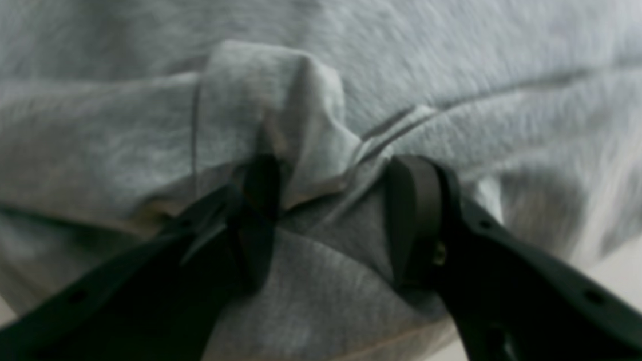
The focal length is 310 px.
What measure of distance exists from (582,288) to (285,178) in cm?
8.2

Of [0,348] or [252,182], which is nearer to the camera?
[0,348]

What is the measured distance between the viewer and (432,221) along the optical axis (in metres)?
0.08

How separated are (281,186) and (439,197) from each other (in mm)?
51

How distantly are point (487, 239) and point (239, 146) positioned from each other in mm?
79

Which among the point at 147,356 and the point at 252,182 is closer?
the point at 147,356

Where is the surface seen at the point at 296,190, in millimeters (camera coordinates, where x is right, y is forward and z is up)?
(-8, 103, -3)

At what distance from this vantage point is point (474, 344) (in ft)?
0.25

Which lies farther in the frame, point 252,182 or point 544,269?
point 252,182

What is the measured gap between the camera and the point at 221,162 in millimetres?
105

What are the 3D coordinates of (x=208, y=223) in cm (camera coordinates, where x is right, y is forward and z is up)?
(-2.9, 8.2, -1.1)

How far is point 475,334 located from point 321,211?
0.06 metres

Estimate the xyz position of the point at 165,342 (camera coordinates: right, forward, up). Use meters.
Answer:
(-0.034, 0.070, -0.036)

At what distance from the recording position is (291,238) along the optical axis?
10.7 centimetres

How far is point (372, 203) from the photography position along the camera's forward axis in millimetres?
103

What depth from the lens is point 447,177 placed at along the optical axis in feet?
0.28

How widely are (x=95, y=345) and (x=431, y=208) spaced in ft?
0.25

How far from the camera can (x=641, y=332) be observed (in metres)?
0.04

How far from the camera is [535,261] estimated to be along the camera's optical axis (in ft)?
0.19

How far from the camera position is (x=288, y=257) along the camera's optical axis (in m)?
0.11
